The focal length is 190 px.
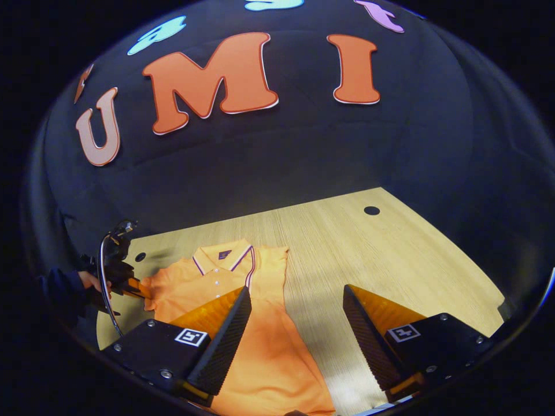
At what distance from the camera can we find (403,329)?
2.18 inches

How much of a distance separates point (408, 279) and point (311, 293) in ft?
0.692

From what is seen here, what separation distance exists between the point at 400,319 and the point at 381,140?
593 mm

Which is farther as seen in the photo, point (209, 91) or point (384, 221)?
point (384, 221)

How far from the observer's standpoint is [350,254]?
15.71 inches

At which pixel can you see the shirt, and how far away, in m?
[266, 347], 0.229 m

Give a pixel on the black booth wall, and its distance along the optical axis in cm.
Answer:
(296, 156), 51.7 cm

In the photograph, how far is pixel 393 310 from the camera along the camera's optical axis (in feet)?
0.269

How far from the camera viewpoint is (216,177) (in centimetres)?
53.1

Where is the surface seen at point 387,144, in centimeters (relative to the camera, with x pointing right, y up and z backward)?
(35.9, 24.4, -50.4)

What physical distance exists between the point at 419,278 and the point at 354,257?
0.166 m

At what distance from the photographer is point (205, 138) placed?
44.5 cm

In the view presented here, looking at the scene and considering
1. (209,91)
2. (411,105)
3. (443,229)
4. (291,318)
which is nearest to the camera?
(291,318)

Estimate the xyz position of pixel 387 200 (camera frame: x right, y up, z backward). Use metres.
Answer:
(0.388, 0.034, -0.572)

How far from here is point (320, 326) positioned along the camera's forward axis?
0.256 metres

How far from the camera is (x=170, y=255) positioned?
49.8 cm

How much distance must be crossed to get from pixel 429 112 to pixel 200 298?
949mm

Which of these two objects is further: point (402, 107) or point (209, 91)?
point (402, 107)

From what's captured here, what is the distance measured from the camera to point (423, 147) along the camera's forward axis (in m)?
0.500
